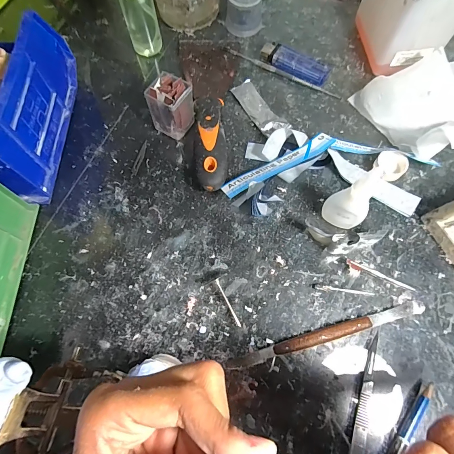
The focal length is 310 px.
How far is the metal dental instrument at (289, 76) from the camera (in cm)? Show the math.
Opposite edges: (222, 47), (341, 99)
Actual span ≈ 15.1 cm
Span in the image = sqrt((341 - 222)^2 + (99 - 47)^2) = 130 px
Distance from the camera = focal length * actual span / span in the image = 310 * 15.1 / 130 = 36.0 cm
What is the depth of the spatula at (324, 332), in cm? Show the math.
Opposite edges: (224, 365), (423, 304)
Actual span ≈ 17.4 cm
Span in the image = sqrt((423 - 224)^2 + (365 - 304)^2) = 208 px
Distance from the camera = focal length * actual span / span in the image = 310 * 17.4 / 208 = 25.9 cm
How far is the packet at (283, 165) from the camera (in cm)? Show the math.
Opposite edges: (224, 194), (331, 138)
Actual span ≈ 11.6 cm
Span in the image = sqrt((331 - 224)^2 + (194 - 138)^2) = 121 px
Distance from the camera = focal length * actual span / span in the image = 310 * 11.6 / 121 = 29.7 cm
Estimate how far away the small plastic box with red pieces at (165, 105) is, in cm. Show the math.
Opposite edges: (169, 72), (169, 137)
Actual span ≈ 6.4 cm
Span in the image = 137 - 72 = 65 px
Distance from the camera = focal length * actual span / span in the image = 310 * 6.4 / 65 = 30.5 cm
